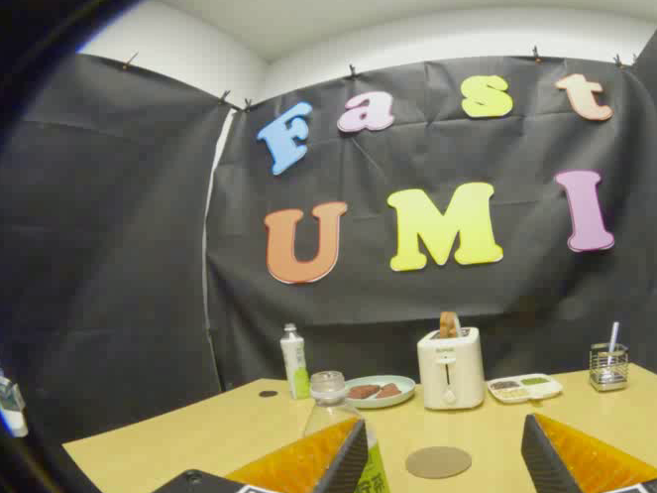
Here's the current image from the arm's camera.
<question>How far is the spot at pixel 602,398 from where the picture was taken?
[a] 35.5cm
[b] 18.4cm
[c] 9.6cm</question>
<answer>[a]</answer>
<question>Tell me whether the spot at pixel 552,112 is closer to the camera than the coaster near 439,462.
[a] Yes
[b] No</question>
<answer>[b]</answer>
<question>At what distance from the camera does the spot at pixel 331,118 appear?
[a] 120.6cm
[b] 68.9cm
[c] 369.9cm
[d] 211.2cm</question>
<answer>[a]</answer>
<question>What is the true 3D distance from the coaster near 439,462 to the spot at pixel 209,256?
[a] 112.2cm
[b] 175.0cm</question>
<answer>[a]</answer>
